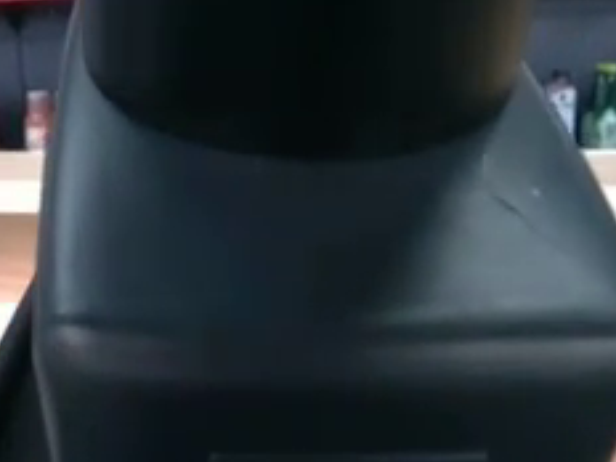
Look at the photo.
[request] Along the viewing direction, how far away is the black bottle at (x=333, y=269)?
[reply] 5.5 centimetres, roughly.
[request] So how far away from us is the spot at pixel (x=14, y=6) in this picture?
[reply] It's about 187.1 centimetres away.
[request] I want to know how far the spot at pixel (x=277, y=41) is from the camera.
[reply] Approximately 5.7 centimetres.
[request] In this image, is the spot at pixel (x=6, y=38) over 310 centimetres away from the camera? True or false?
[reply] false
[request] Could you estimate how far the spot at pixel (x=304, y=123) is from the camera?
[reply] The depth is 6.0 centimetres.
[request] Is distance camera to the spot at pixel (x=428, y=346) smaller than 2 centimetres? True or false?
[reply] false
